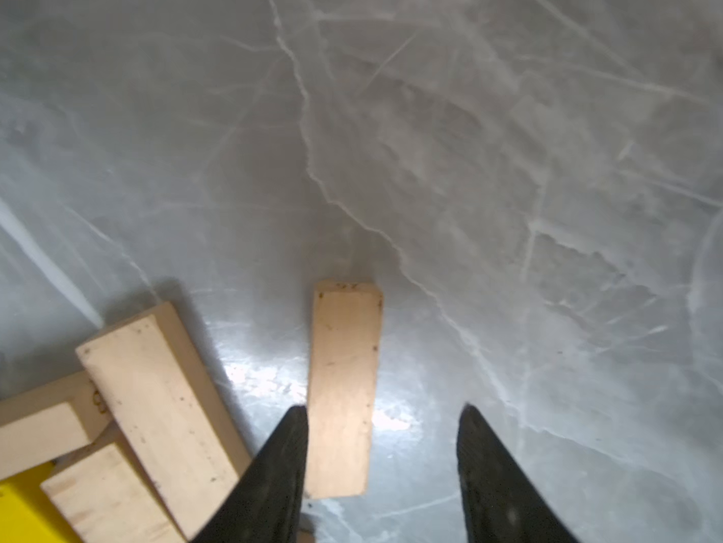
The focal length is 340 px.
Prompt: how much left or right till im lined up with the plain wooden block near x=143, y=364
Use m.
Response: Something like 0.08 m to the left.

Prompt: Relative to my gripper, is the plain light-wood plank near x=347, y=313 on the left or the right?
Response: Going by the photo, left.

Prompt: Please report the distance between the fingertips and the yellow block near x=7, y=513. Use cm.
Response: Around 12 cm to the yellow block near x=7, y=513.

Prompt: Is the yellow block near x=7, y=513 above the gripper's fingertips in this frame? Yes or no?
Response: No.

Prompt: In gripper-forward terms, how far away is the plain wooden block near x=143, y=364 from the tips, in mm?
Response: Roughly 19 mm ahead of the tips.

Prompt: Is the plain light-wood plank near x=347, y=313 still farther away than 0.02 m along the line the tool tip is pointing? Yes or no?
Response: yes

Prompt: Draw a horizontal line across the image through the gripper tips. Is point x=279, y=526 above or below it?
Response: In the image, point x=279, y=526 is below the gripper tips.

